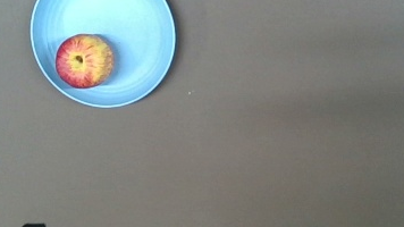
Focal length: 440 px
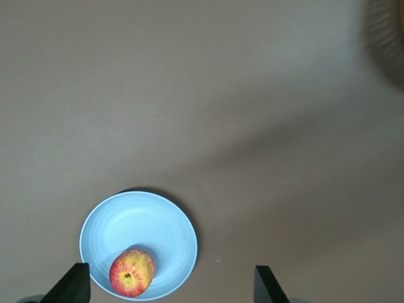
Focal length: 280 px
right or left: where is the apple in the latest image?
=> left
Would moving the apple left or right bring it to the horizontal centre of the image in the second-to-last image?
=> right
